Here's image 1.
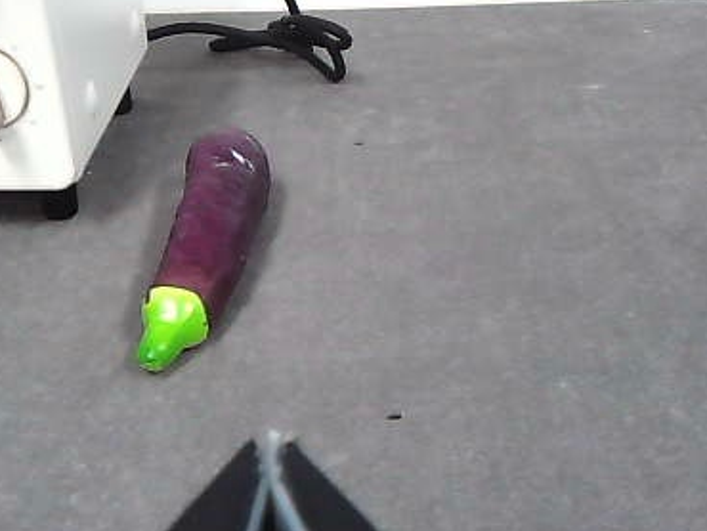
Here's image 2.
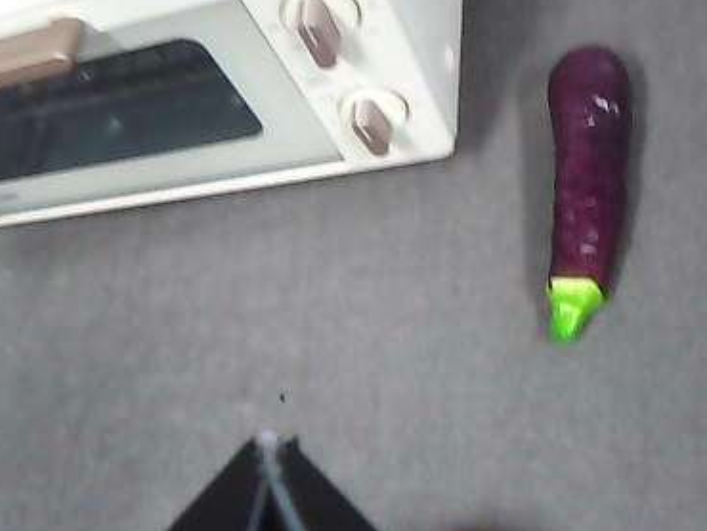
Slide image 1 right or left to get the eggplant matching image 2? right
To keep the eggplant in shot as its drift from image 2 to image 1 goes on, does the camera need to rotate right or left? left
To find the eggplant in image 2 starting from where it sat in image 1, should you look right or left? right
